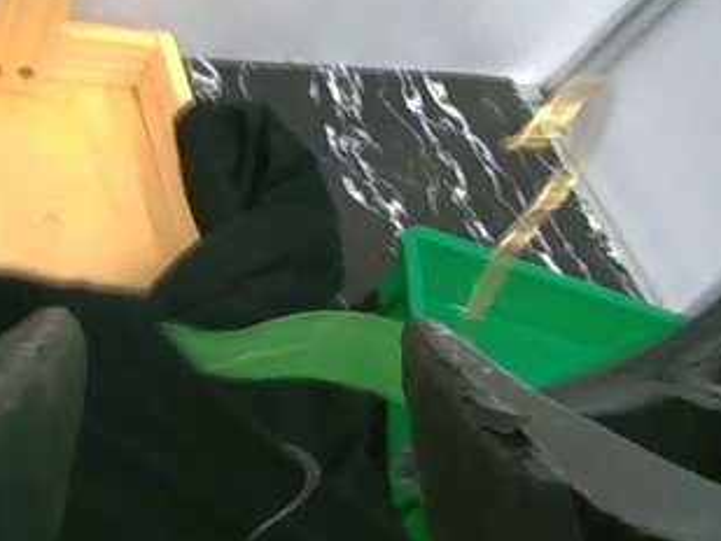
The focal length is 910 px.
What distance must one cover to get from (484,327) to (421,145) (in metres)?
0.19

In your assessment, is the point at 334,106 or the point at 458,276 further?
the point at 334,106

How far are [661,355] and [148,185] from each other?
0.44 metres

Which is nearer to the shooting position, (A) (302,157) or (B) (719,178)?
(A) (302,157)

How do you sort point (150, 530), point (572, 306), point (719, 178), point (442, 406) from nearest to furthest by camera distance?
point (442, 406)
point (150, 530)
point (572, 306)
point (719, 178)

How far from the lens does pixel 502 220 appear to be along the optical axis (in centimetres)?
82.7

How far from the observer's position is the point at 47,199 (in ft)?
1.87

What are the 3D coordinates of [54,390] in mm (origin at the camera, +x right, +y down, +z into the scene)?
(-43, 17, 124)

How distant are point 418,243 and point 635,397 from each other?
16.81 inches

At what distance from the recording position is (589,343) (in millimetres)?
777

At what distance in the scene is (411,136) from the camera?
32.40 inches

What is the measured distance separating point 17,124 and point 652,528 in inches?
23.10

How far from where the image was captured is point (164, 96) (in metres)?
0.63

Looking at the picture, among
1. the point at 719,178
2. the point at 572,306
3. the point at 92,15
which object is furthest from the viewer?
the point at 719,178

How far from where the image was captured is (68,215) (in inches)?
22.52

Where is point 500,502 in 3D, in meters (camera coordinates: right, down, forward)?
(0.014, 0.024, 0.100)

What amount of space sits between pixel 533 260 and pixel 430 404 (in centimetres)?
69.8

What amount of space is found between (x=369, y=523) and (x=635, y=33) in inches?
26.20

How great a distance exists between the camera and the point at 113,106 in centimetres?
64.1

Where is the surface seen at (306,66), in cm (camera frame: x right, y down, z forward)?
(-4.8, -18.1, 79.8)

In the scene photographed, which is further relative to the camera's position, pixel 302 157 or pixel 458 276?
pixel 458 276

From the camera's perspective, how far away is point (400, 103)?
84.1cm

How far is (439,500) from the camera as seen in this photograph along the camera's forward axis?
12.8 cm
